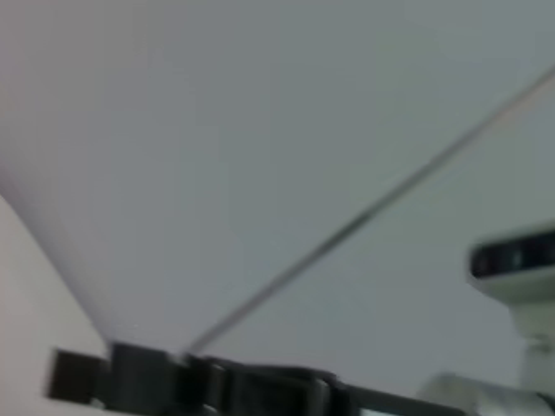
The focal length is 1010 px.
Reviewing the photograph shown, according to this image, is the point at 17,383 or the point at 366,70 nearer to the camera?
the point at 17,383

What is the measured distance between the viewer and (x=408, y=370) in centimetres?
69.7

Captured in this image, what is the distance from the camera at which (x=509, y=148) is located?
2.303ft

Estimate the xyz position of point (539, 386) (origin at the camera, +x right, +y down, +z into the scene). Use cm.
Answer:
(11.2, 7.7, 42.6)

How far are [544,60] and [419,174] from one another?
12.0 centimetres

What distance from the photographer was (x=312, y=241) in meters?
0.722

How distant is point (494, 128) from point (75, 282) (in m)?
0.322

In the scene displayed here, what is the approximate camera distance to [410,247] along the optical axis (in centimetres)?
70.7

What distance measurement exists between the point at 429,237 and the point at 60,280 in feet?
0.872

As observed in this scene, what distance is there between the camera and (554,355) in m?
0.421

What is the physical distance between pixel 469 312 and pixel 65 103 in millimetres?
336

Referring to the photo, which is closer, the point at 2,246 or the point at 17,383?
the point at 17,383

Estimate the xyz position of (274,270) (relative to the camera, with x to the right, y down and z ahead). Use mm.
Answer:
(-2, 45, 725)

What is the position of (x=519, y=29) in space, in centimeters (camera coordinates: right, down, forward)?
(17.3, -12.8, 71.1)

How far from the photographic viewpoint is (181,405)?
362 millimetres

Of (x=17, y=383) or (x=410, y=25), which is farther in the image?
(x=410, y=25)

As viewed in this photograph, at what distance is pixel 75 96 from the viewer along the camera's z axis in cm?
77.0

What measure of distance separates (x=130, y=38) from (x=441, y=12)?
0.233m

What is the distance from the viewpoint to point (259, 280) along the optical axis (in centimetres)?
72.6

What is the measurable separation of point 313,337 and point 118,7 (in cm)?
28.8

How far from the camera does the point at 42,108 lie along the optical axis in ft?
2.540
